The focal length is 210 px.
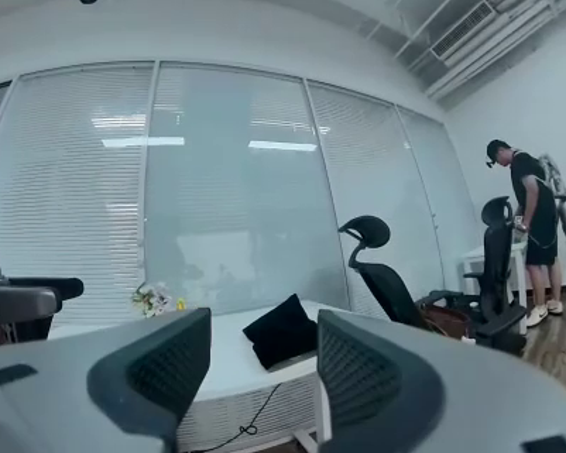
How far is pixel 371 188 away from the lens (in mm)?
1481

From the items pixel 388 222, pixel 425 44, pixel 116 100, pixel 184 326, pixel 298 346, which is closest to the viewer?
pixel 184 326

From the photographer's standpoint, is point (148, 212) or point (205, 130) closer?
point (148, 212)

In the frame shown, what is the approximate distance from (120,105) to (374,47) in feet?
9.338

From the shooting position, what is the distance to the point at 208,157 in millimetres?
1060

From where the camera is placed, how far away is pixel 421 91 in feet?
7.242

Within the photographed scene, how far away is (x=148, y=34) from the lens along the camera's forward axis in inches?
39.52

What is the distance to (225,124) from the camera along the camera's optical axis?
44.52 inches

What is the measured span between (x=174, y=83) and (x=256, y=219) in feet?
3.278

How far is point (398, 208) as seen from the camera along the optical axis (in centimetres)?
156.1

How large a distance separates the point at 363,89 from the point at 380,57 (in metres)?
0.944

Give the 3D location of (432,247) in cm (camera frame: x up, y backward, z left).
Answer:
(-20.0, -165.4, -128.5)

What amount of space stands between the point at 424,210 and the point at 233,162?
1.626 m

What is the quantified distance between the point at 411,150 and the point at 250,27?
1837 millimetres

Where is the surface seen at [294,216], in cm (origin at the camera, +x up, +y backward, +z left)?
(5.6, -120.3, -6.5)

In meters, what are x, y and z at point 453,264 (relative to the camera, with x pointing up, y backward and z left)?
(-0.385, -1.746, -1.616)

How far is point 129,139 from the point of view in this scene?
2.939ft

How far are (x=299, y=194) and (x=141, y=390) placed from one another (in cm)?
122.4

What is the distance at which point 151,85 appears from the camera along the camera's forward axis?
0.980m

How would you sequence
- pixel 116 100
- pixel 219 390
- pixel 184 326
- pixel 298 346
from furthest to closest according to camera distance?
pixel 116 100, pixel 298 346, pixel 219 390, pixel 184 326

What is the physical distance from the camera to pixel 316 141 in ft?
4.473

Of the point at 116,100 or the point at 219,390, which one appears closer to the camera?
the point at 219,390

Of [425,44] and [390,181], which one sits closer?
[390,181]
